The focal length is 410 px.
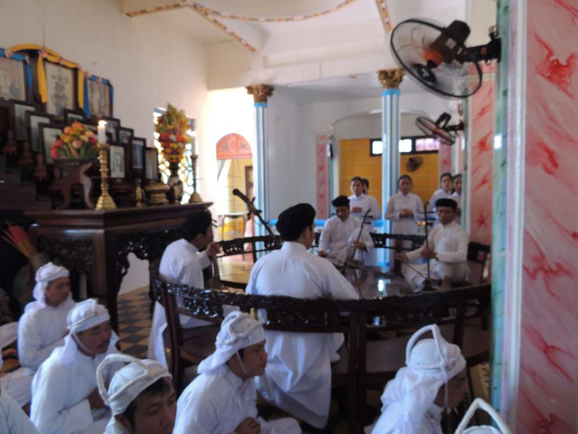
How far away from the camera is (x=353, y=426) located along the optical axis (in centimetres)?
249

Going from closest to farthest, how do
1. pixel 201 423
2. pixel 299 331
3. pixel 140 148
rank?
pixel 201 423
pixel 299 331
pixel 140 148

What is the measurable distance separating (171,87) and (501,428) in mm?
8538

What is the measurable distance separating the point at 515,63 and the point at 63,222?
4.02m

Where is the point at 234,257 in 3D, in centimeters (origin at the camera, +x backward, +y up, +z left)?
(-1016, -101, 136)

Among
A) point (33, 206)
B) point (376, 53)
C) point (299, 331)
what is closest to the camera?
point (299, 331)

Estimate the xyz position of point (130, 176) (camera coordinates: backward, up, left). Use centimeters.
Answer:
(-601, 59, 233)

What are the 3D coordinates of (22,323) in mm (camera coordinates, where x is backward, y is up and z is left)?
(-3146, -820, 2056)

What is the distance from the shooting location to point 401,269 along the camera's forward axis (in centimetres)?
506

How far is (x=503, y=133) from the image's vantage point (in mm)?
2250

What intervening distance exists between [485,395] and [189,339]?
244 cm

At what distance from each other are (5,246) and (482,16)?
6277 millimetres

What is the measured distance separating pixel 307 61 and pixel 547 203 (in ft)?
26.2

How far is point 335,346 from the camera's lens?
2809 millimetres

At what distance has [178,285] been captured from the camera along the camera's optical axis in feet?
9.25

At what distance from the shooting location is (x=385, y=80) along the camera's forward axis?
847cm

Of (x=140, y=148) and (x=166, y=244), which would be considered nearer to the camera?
(x=166, y=244)

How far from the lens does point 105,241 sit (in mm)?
3881

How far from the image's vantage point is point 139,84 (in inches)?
296

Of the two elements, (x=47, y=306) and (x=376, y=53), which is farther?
(x=376, y=53)

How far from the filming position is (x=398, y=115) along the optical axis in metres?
8.69

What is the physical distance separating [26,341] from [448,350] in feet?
9.88

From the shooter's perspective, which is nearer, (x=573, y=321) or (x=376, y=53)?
(x=573, y=321)
